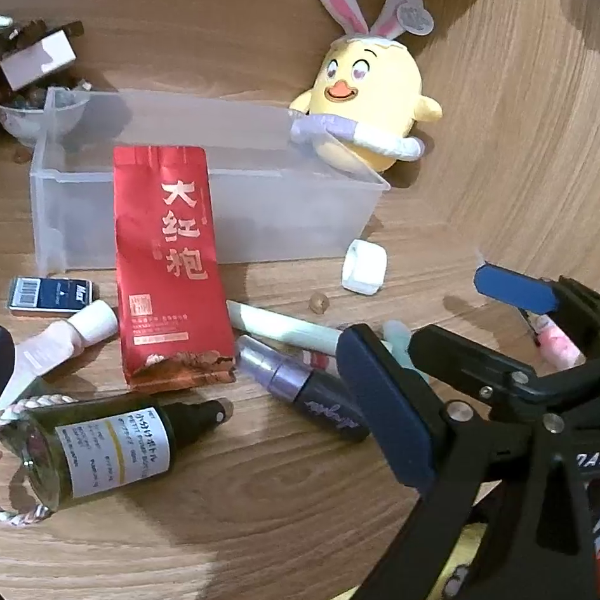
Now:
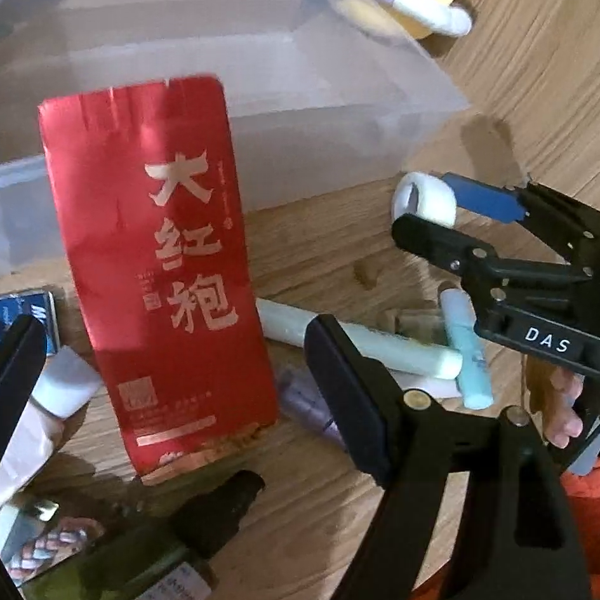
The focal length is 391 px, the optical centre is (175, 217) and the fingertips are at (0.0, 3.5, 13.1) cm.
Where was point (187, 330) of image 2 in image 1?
[175, 275]
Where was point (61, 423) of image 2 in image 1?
[83, 344]
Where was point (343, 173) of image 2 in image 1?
[302, 242]
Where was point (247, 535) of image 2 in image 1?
[208, 464]
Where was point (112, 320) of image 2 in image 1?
[132, 259]
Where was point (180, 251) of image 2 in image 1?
[176, 231]
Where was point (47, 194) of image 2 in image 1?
[107, 198]
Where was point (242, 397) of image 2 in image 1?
[207, 327]
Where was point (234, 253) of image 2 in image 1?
[207, 239]
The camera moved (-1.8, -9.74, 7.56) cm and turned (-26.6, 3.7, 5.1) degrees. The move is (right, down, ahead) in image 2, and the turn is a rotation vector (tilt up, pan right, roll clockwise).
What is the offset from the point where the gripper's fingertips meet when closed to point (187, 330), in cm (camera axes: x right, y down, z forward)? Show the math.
Same point in image 1: (175, 275)
Lens distortion: small
With the camera's turn undone = (175, 275) rotated by (26.6, -3.7, -5.1) degrees = (146, 90)
Parallax in y = 90 − 330 = -240 px
Pixels from centre = 90 − 217 = -127 px
Depth = (focal length × move down − pixels from centre × move ahead) ÷ parallax = (391 × (-9.74) − (-127) × 7.56) ÷ (-240) = (-3808.34 − (-960.12)) ÷ (-240) = -2848.22 ÷ (-240) = 11.9 cm
Right of the camera = (x − centre x) × depth ÷ focal length = (187 − 175) × 11.9 ÷ 391 = 0.4 cm
Down from the camera = (y − centre y) × depth ÷ focal length = (330 − 217) × 11.9 ÷ 391 = 3.4 cm
From the fingertips = (right, down, depth) − fingertips = (0.4, 3.4, 11.9) − (0.0, 3.5, 13.1) = (0.4, -0.1, -1.2) cm
Between the fingers? yes
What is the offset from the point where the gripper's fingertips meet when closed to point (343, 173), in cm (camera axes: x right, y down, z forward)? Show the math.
Same point in image 1: (302, 242)
Lens distortion: noticeable, but triangulation still works here
With the camera's turn undone = (302, 242) rotated by (26.6, -3.7, -5.1) degrees = (277, 41)
Parallax in y = 41 − 173 = -132 px
Pixels from centre = 41 − 217 = -176 px
Depth = (focal length × move down − pixels from centre × move ahead) ÷ parallax = (391 × (-9.74) − (-176) × 7.56) ÷ (-132) = (-3808.34 − (-1330.56)) ÷ (-132) = -2477.78 ÷ (-132) = 18.8 cm
Right of the camera ≈ 8.7 cm
Down from the camera ≈ -2.3 cm
From the fingertips = (right, down, depth) − fingertips = (8.7, -2.3, 18.8) − (0.0, 3.5, 13.1) = (8.7, -5.8, 5.7) cm
Between the fingers? no
